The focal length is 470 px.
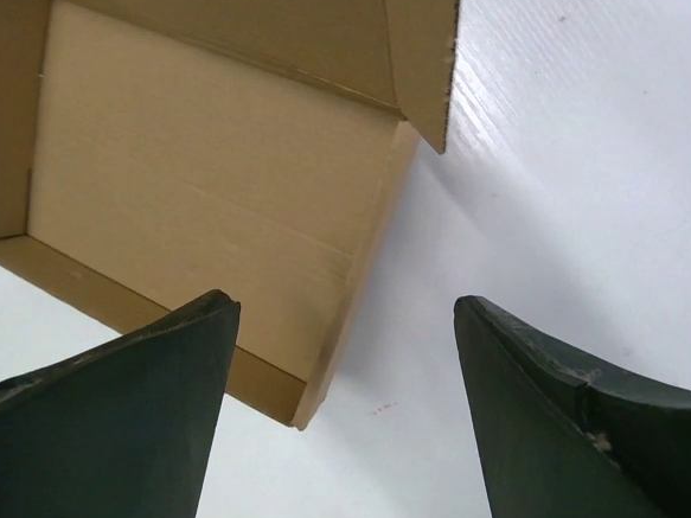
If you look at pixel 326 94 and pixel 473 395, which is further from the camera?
pixel 326 94

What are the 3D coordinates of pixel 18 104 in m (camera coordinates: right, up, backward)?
(-0.167, 0.079, -0.235)

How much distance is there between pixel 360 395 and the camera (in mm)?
237

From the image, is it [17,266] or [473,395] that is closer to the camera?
[473,395]

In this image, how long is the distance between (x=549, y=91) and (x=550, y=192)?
0.042 metres

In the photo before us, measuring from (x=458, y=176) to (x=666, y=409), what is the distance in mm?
164

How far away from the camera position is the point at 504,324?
0.111 metres

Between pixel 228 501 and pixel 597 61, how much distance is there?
0.952 ft

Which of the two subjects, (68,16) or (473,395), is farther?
(68,16)

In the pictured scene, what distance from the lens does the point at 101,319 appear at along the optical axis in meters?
0.229

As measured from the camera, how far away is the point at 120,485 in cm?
7.8

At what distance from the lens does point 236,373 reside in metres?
0.224

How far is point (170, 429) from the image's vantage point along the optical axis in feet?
0.323

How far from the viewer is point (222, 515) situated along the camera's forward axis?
271mm

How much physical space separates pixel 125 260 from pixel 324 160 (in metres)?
0.124

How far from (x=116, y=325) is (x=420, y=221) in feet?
0.508

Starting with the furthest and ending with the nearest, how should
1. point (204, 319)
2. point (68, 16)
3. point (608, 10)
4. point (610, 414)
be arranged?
point (68, 16)
point (608, 10)
point (204, 319)
point (610, 414)

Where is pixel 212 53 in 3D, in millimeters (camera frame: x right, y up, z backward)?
(-61, 95, -212)

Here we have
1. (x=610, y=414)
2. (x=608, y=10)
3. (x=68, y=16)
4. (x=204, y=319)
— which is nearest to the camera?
(x=610, y=414)

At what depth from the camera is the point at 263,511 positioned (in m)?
0.264

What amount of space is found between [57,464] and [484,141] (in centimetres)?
18.8

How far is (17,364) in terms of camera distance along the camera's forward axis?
286 millimetres

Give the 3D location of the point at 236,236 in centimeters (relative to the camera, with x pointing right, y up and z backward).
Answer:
(-5.3, 1.1, -22.9)
